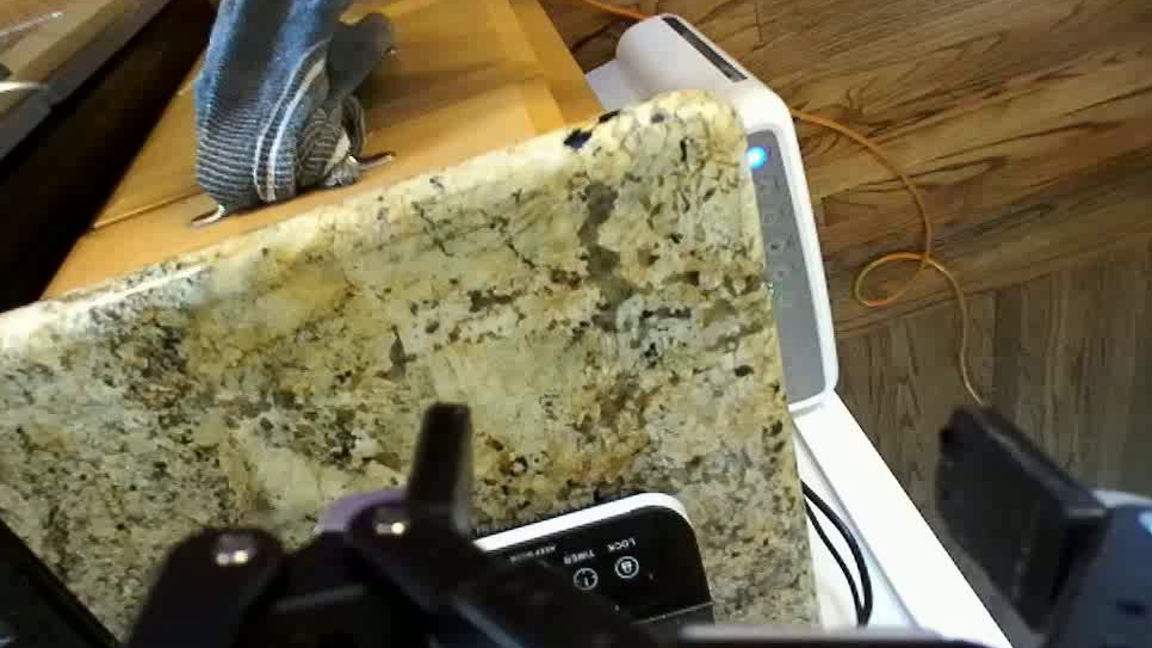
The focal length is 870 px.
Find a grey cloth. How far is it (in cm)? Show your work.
Pixel: (276, 93)
Endpoints: (196, 81), (366, 81)
Span in the image = 366 - 196 = 170 px
True span ~ 11.4 cm
Distance = focal length * true span / span in the image = 870 * 11.4 / 170 = 58.3 cm
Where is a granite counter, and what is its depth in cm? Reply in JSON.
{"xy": [496, 331], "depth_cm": 44.5}
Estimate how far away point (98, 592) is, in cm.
50.3
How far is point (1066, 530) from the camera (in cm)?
12.6
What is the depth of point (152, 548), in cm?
49.0
